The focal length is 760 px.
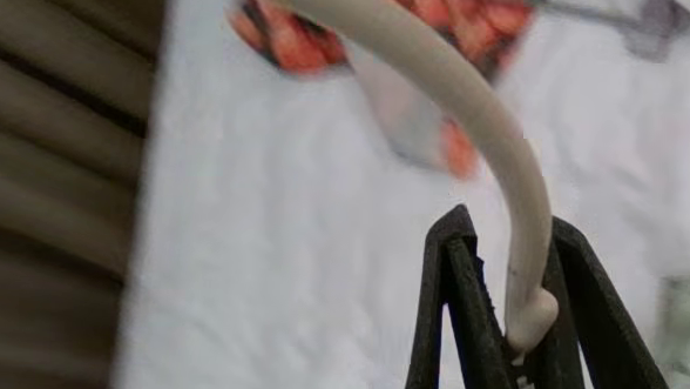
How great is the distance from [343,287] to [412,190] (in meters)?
0.109

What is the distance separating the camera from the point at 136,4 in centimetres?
172.5

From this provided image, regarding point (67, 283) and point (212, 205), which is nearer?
point (212, 205)

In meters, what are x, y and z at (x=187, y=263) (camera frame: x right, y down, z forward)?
(-0.167, 0.076, 0.837)

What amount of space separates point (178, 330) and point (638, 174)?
1.627 ft

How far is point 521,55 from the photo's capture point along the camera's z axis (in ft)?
2.177

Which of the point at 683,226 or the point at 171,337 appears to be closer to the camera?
the point at 683,226

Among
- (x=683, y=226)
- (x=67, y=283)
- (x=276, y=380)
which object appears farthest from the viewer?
(x=67, y=283)

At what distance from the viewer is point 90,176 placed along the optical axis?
1.615m

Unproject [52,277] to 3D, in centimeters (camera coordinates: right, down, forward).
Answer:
(-60.1, 17.7, 165.0)

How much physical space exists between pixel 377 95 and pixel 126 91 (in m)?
1.033

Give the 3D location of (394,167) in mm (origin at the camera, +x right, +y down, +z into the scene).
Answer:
(47, -24, 708)

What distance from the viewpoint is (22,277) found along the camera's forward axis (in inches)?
63.53

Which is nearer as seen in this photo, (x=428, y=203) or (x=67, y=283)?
(x=428, y=203)

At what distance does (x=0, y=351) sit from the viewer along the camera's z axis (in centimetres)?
154.9

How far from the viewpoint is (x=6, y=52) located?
1.530m

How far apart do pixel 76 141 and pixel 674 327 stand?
53.02 inches

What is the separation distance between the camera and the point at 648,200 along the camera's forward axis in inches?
21.37

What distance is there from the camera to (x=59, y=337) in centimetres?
163.4

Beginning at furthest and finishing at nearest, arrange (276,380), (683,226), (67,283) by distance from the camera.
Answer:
(67,283), (276,380), (683,226)

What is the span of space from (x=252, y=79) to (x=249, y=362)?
32.0cm

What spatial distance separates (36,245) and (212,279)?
3.192 feet

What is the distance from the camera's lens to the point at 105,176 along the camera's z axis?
1637 millimetres
